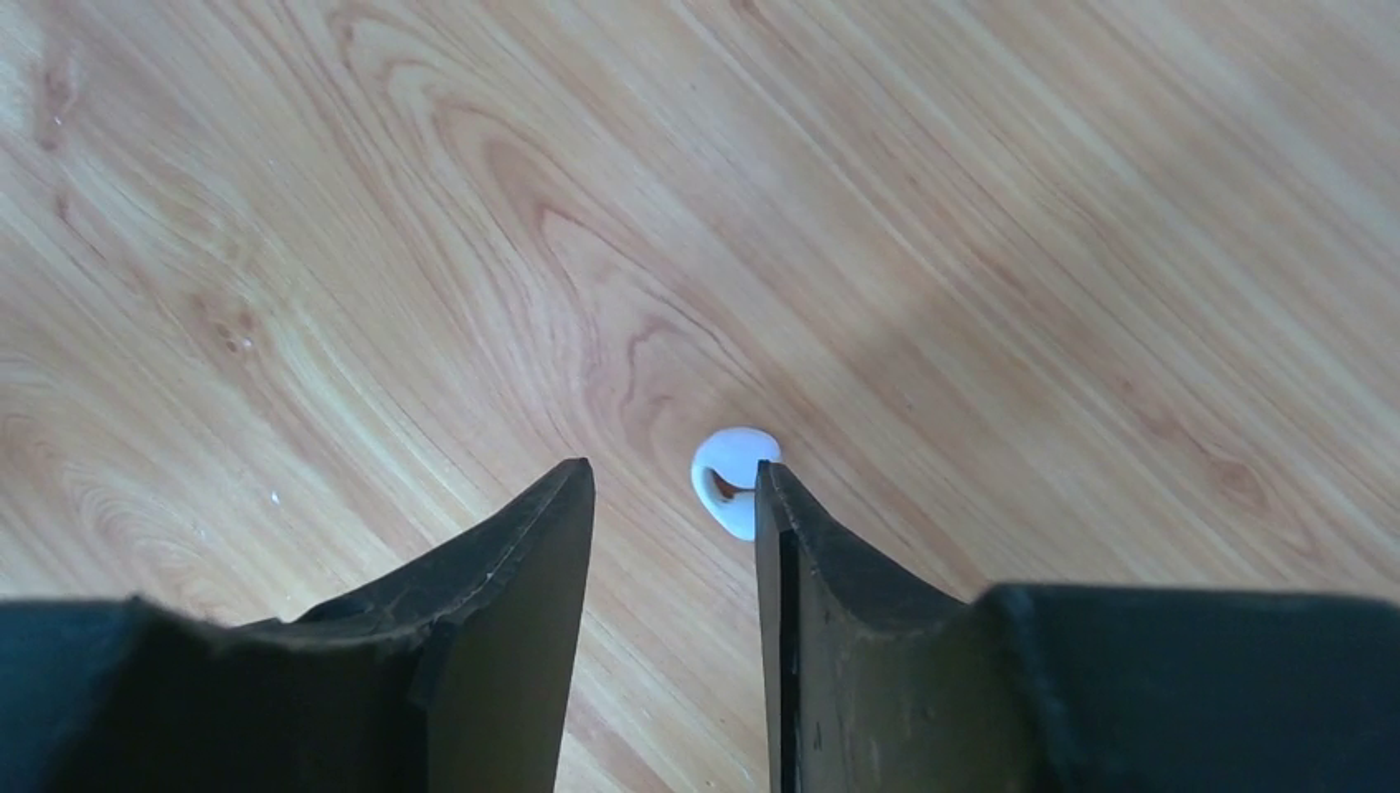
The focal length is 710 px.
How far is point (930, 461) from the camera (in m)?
0.17
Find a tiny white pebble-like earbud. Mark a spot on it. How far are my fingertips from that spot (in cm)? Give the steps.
Where the fingertips would meet: at (664, 478), depth ≈ 14.9 cm
Tiny white pebble-like earbud: at (732, 453), depth ≈ 17.9 cm
Forward = object depth - fingertip depth = 17.9 - 14.9 = 3.0 cm
Right of the fingertips ≈ 1.6 cm
Down from the fingertips ≈ -0.3 cm
Distance = √(forward² + right² + down²) = √(3.0² + 1.6² + (-0.3)²) = 3.4 cm
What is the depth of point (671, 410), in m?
0.18
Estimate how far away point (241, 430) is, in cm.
22.9
